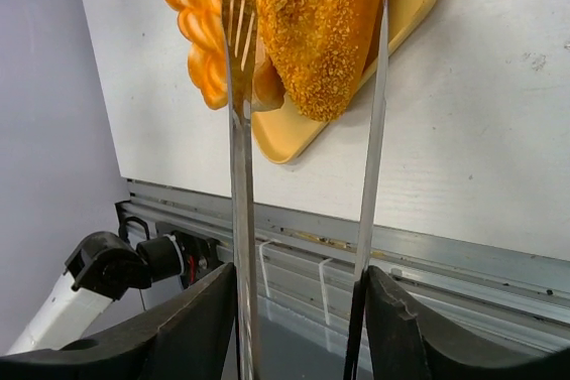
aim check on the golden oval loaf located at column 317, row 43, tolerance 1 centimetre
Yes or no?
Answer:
no
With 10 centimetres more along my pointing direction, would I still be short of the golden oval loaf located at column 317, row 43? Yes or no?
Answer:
yes
